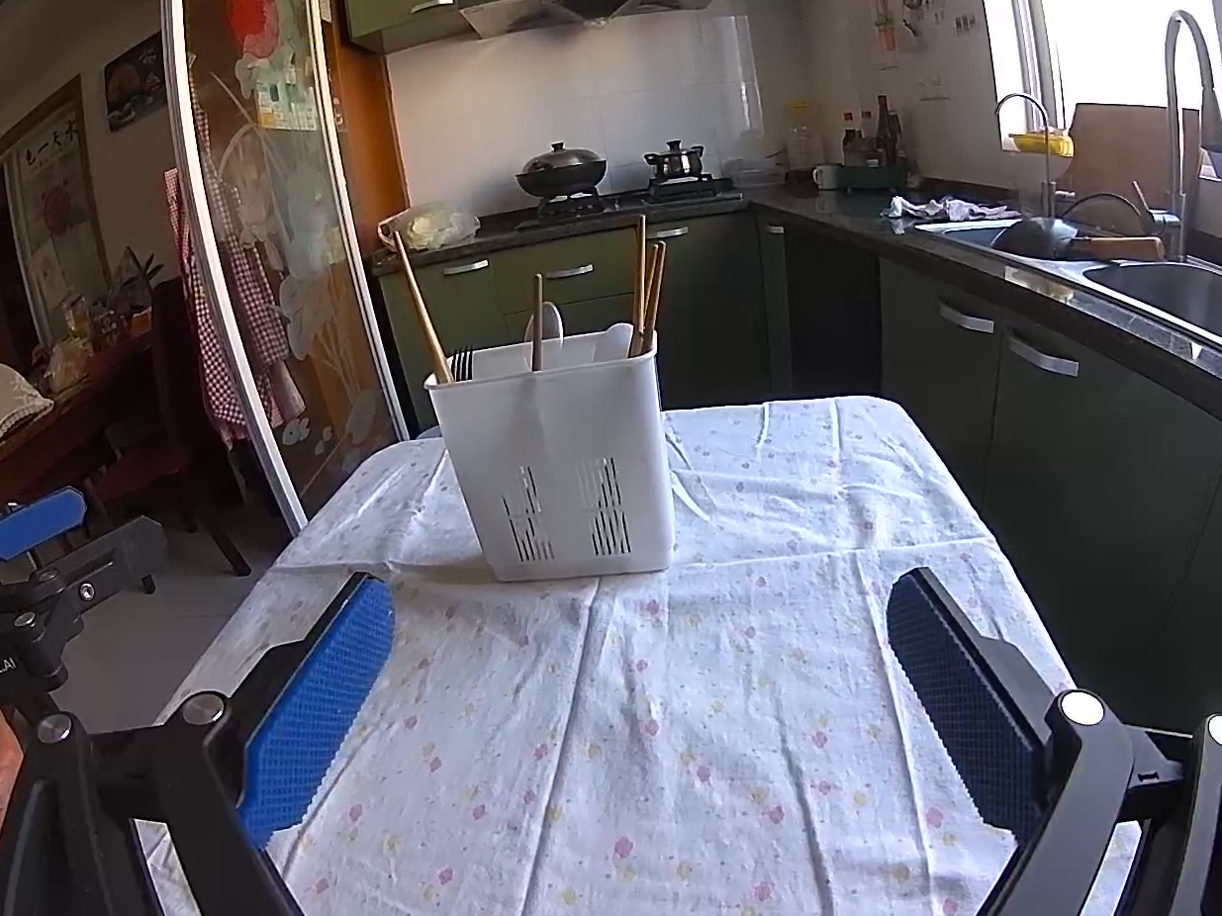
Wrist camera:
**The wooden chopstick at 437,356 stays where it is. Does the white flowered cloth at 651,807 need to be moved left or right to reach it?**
left

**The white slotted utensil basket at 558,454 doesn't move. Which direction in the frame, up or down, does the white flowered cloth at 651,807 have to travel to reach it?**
up

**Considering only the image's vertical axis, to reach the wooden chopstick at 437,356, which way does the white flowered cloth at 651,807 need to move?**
up

